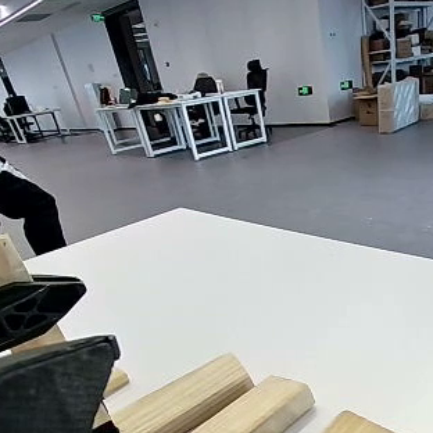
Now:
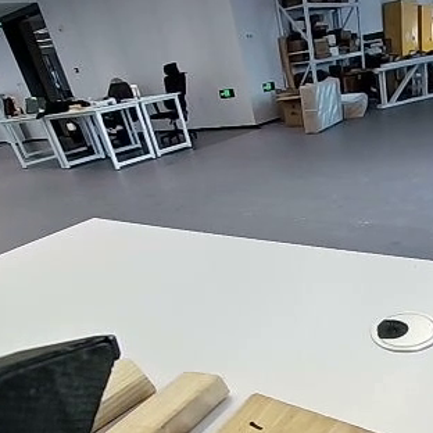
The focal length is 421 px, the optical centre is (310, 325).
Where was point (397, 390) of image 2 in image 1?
out of view
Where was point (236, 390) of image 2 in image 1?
[320, 401]
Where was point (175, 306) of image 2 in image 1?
[256, 304]
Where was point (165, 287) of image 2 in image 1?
[246, 285]
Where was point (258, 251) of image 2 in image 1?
[341, 255]
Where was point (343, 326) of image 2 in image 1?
out of view
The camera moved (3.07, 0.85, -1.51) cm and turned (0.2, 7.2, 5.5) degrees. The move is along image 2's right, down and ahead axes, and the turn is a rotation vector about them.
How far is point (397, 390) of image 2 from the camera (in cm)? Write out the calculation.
Same point in image 1: out of view, so can't triangulate
Depth: about 29.1 cm
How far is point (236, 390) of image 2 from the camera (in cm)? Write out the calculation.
Same point in image 1: (320, 401)
Lens distortion: small
Without the rotation = (320, 401) rotated by (-0.2, -7.2, -5.5) degrees = (274, 404)
Parallax in x = 274 - 236 = 38 px
Pixels from centre = 274 - 310 = -36 px
Depth = (focal length * move right - pixels from centre * move ahead) / parallax = (421 * 3.07 - (-36) * (-1.51)) / 38 = (1292.47 - 54.36) / 38 = 1238.11 / 38 = 32.6 cm
